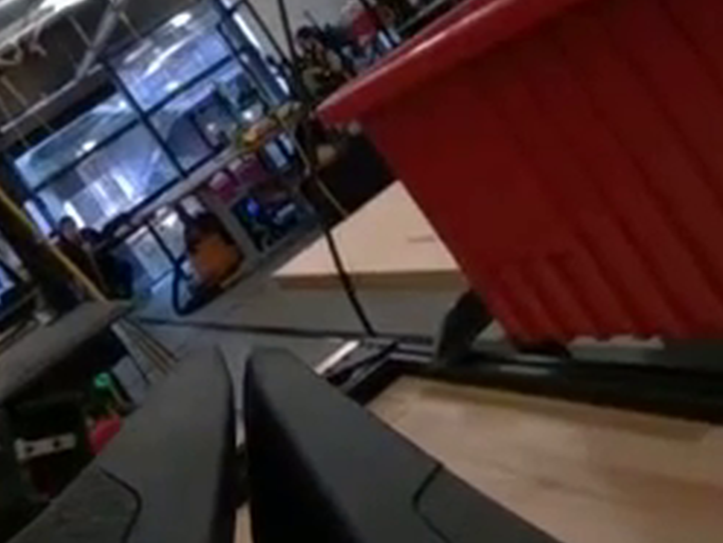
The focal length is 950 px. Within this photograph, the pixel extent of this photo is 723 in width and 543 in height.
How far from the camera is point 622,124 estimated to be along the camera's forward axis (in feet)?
1.514

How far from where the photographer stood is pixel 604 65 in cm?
44.5

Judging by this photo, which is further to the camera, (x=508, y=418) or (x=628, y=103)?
(x=508, y=418)

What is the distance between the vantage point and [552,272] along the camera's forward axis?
58.1 cm

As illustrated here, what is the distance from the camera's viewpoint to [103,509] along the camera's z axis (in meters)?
0.067

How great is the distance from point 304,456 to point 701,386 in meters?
0.507

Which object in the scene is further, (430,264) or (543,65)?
(430,264)

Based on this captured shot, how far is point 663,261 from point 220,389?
0.440 meters

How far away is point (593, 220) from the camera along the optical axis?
1.720ft

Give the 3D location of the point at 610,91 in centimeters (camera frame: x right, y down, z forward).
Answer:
(10.7, -8.1, 45.3)

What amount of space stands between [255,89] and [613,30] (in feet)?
18.834

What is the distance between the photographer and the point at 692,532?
18.35 inches

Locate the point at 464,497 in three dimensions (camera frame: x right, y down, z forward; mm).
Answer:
(7, 16, 73)

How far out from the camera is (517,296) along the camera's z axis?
0.627 metres

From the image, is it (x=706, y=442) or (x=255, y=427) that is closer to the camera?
(x=255, y=427)

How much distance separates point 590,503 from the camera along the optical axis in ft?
1.733

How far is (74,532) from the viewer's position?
0.063 m

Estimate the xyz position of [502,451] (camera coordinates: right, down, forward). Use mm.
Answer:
(83, 110, 629)

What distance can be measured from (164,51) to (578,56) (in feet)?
18.909

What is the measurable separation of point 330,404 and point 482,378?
25.32 inches

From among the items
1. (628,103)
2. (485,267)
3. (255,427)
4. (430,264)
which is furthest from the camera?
(430,264)

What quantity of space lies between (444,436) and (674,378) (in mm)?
175

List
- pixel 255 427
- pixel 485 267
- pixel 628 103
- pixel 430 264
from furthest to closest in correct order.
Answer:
pixel 430 264 → pixel 485 267 → pixel 628 103 → pixel 255 427
